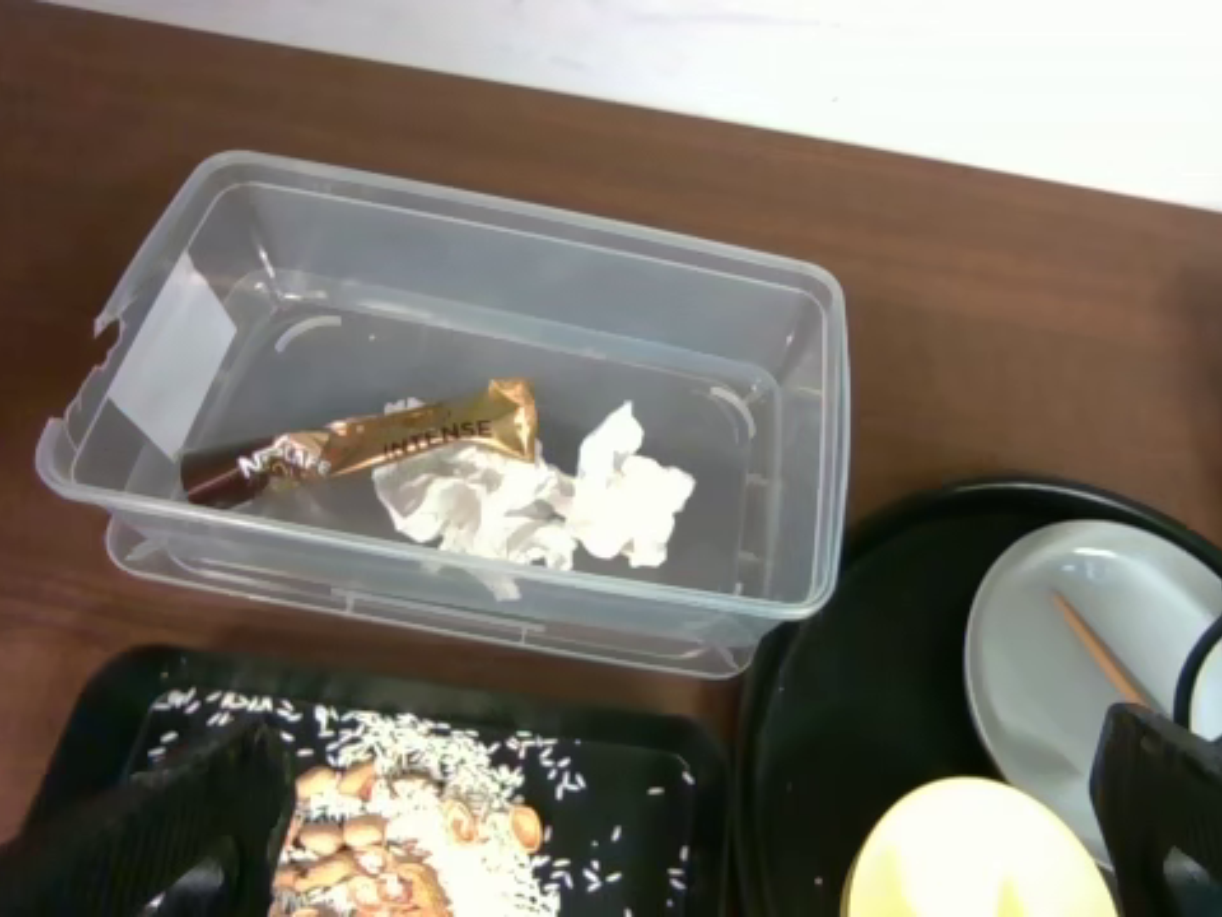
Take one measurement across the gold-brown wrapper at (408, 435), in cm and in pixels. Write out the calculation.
Real size ≈ 16.5 cm
Opposite edges: (181, 470), (536, 416)
Size in the image = sqrt((536 - 181)^2 + (470 - 416)^2) = 359 px
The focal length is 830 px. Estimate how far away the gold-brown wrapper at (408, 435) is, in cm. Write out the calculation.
Depth = focal length * real size / size in the image = 830 * 16.5 / 359 = 38.1 cm
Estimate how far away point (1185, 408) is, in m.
0.559
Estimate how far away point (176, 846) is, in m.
0.075
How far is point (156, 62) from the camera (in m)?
0.551
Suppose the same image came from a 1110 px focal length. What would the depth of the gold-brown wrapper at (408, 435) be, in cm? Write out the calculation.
Depth = focal length * real size / size in the image = 1110 * 16.5 / 359 = 51.0 cm
